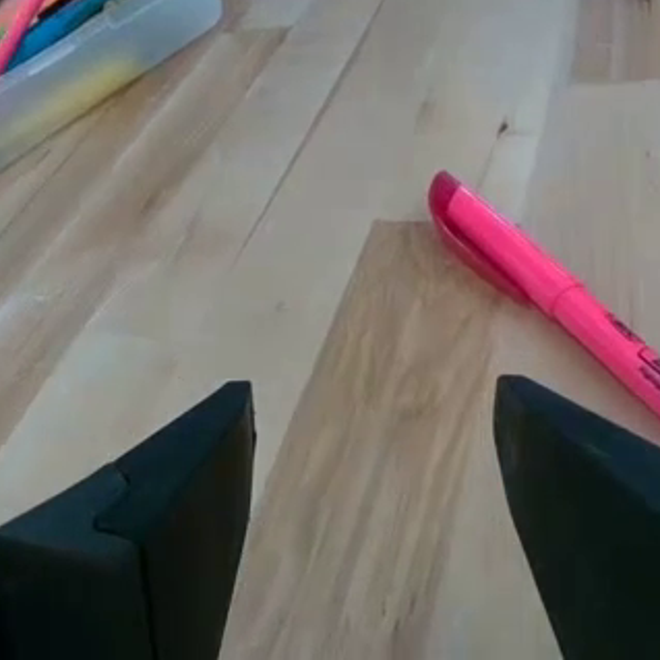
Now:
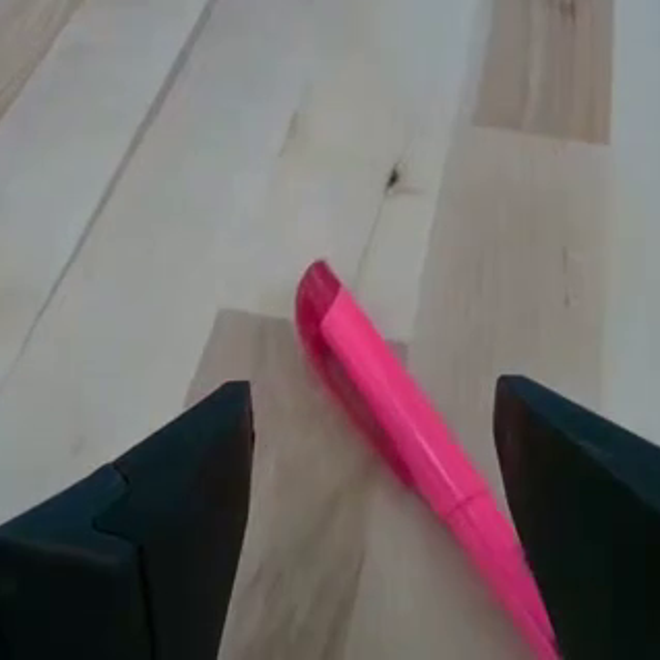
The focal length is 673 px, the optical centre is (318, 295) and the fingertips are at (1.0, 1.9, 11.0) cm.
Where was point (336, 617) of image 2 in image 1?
[471, 390]
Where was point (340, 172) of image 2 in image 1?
[460, 130]
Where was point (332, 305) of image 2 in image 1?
[455, 195]
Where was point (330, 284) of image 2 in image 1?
[454, 184]
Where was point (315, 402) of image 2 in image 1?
[448, 265]
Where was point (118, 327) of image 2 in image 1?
[301, 241]
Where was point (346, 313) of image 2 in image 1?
[467, 197]
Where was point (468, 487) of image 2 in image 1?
[567, 282]
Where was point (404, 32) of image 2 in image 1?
[508, 39]
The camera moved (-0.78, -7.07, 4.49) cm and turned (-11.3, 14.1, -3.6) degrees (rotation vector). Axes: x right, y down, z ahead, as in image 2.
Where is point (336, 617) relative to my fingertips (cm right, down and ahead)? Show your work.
Same point in image 1: (471, 390)
Lens distortion: small
Without the rotation = (471, 390) rotated by (11.3, -14.1, 3.6) degrees = (300, 259)
Parallax in y = 259 − 617 = -358 px
Pixels from centre = 259 − 295 = -36 px
Depth = (focal length × move down − pixels from centre × move ahead) ÷ parallax = (673 × (-7.07) − (-36) × 4.49) ÷ (-358) = (-4758.11 − (-161.64)) ÷ (-358) = -4596.47 ÷ (-358) = 12.8 cm
Right of the camera = (x − centre x) × depth ÷ focal length = (336 − 318) × 12.8 ÷ 673 = 0.3 cm
Down from the camera = (y − centre y) × depth ÷ focal length = (617 − 295) × 12.8 ÷ 673 = 6.1 cm
Offset = (right, down, depth) − fingertips = (0.3, 6.1, 12.8) − (1.0, 1.9, 11.0) = (-0.7, 4.2, 1.8) cm
Between the fingers? no
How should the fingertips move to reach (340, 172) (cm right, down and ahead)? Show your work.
Same point in image 1: (460, 130)
Lens distortion: small
Without the rotation = (460, 130) rotated by (11.3, -14.1, 3.6) degrees = (311, -10)
Parallax in y = -10 − 172 = -182 px
Pixels from centre = -10 − 295 = -305 px
Depth = (focal length × move down − pixels from centre × move ahead) ÷ parallax = (673 × (-7.07) − (-305) × 4.49) ÷ (-182) = (-4758.11 − (-1369.45)) ÷ (-182) = -3388.66 ÷ (-182) = 18.6 cm
Right of the camera = (x − centre x) × depth ÷ focal length = (340 − 318) × 18.6 ÷ 673 = 0.6 cm
Down from the camera = (y − centre y) × depth ÷ focal length = (172 − 295) × 18.6 ÷ 673 = -3.4 cm
Offset = (right, down, depth) − fingertips = (0.6, -3.4, 18.6) − (1.0, 1.9, 11.0) = (-0.4, -5.3, 7.6) cm
Between the fingers? no
